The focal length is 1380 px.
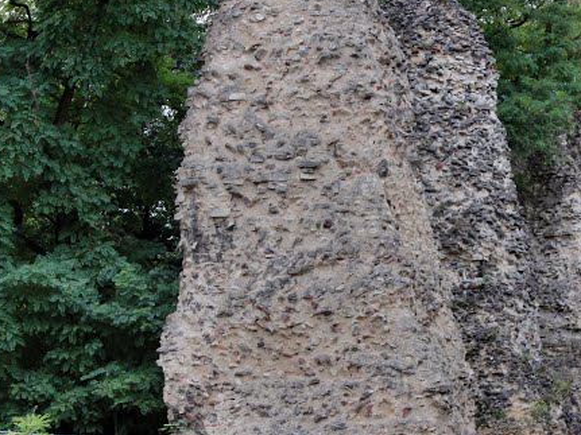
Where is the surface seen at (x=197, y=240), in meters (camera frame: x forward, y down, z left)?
(23.60, 0.39, 1.57)

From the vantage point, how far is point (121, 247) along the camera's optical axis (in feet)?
88.0

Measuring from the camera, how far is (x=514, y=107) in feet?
105

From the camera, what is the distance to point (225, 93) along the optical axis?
79.8 ft

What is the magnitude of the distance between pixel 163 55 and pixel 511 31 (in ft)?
32.2

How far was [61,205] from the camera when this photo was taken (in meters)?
26.0

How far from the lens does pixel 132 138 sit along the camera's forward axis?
26.5 metres

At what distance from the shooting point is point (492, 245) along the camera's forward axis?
94.2ft

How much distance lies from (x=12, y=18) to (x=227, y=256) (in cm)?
879

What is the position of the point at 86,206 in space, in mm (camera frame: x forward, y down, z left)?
(25983, -200, 3753)

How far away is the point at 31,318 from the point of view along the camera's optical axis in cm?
2477

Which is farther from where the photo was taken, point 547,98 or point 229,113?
point 547,98

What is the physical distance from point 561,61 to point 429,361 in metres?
13.5

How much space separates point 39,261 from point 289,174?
16.0ft

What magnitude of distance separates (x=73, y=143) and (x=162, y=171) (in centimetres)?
242

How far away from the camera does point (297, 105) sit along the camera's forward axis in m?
23.9

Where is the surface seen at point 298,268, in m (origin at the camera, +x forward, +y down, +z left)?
(22.88, 0.85, -0.14)

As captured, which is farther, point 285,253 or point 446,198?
point 446,198

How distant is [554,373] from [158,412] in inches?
419

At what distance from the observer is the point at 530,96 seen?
32.4m

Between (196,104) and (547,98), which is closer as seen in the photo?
(196,104)
